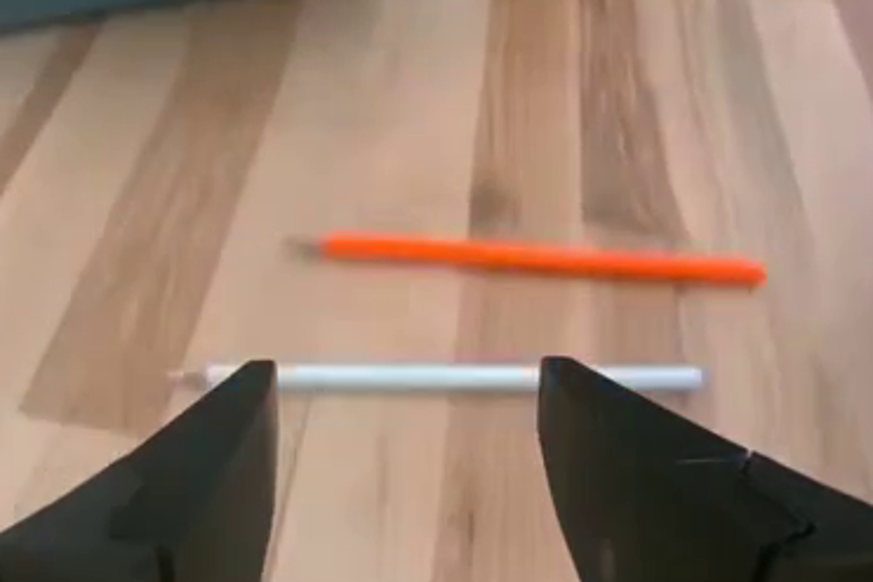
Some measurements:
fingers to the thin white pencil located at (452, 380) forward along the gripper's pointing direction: 0.12 m
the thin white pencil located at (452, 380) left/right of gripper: Right
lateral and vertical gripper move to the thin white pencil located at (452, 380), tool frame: Right: 0.03 m; down: 0.07 m
